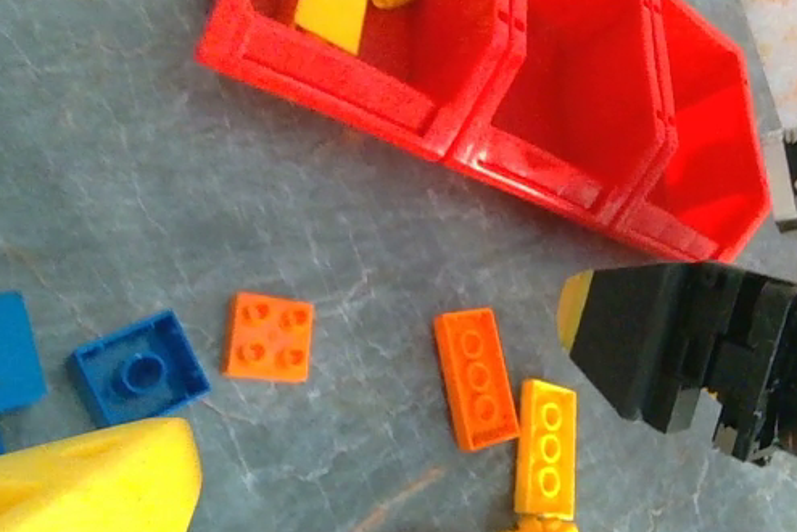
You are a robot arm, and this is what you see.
Vertical direction of the red tray located at <358, 92> from the small orange square in the frame: up
The gripper backs away from the small orange square by moving to the right.
Relative to the gripper, the red tray located at <358, 92> is on the left.
